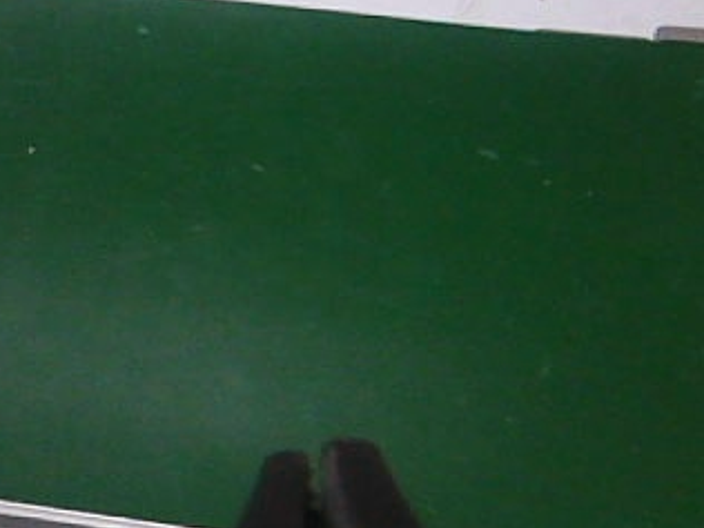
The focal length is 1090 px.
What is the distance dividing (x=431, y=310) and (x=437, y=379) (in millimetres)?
18

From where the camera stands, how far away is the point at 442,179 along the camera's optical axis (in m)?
0.29

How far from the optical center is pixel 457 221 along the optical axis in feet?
0.95

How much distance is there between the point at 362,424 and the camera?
27.2 cm

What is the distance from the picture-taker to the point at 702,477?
0.27 metres

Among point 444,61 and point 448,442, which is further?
point 444,61

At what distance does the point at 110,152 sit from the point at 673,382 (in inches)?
6.28

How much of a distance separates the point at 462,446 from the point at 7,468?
112mm

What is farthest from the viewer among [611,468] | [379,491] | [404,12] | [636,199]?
[404,12]

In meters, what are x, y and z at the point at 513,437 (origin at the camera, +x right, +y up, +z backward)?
(0.039, -0.042, -0.270)

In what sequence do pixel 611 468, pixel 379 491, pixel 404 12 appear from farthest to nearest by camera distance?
pixel 404 12 → pixel 611 468 → pixel 379 491

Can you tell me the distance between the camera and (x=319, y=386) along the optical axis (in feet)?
0.90

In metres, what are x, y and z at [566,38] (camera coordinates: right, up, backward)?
(0.060, 0.063, -0.308)

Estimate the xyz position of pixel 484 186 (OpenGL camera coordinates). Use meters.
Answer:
(0.035, 0.021, -0.294)

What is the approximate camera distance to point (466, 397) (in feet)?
0.90

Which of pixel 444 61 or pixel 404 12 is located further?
pixel 404 12

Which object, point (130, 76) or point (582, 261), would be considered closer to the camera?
point (582, 261)

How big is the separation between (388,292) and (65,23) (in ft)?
0.41

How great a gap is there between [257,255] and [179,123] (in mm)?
45

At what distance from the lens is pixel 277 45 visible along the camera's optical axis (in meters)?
0.31

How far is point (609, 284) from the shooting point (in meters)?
0.28

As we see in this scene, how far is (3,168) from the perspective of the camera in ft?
0.98

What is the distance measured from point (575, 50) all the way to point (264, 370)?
12.4 cm
